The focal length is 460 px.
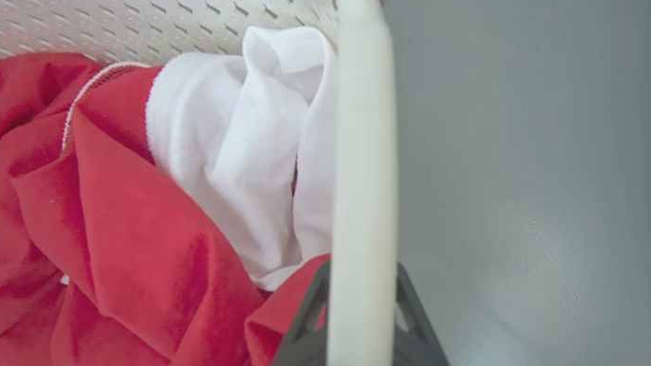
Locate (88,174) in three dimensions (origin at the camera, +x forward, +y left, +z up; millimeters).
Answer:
(156, 74, 2)

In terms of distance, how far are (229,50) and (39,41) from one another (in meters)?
0.084

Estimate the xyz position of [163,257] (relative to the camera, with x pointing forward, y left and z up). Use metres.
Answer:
(0.144, 0.048, -0.023)

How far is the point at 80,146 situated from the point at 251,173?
2.18 inches

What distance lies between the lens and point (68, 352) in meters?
0.173

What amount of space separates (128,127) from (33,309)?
0.090 metres

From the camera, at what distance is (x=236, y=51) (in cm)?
18.9

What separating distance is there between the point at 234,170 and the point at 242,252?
1.09 inches

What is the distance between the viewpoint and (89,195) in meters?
0.153

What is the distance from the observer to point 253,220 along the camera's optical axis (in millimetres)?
158

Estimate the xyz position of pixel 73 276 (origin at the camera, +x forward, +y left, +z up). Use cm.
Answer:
(16.4, 8.6, -3.2)

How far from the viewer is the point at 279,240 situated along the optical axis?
16.2cm

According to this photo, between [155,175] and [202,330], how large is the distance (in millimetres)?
51

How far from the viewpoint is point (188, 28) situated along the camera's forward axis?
19.1 cm

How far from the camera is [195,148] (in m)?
0.160

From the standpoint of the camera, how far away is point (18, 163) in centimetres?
18.4

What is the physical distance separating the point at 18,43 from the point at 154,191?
11.5cm

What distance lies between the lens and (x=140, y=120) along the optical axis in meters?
0.168
